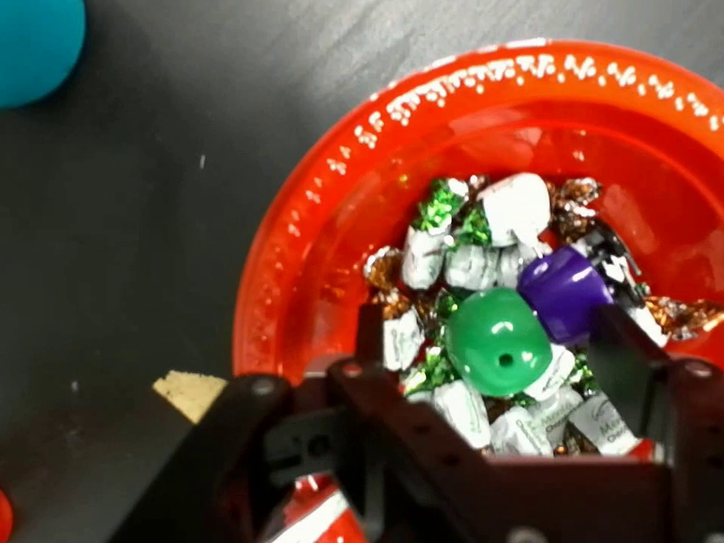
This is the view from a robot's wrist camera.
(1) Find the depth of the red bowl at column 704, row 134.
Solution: 14.6 centimetres
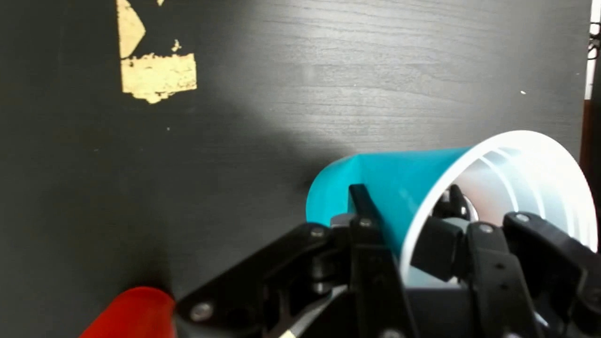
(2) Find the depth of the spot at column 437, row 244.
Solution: 10.5 centimetres
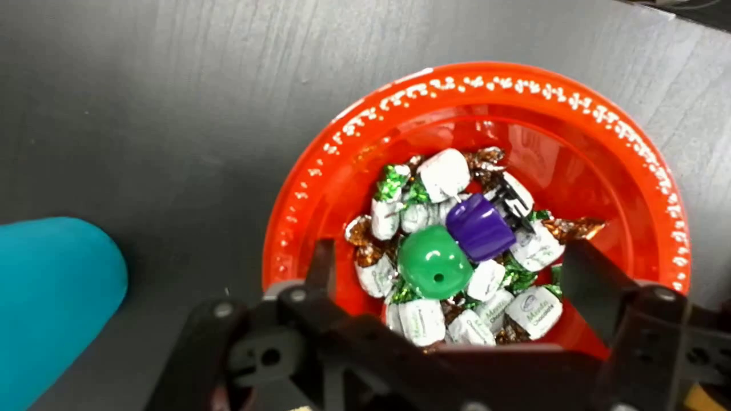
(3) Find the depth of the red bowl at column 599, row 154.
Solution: 16.6 centimetres
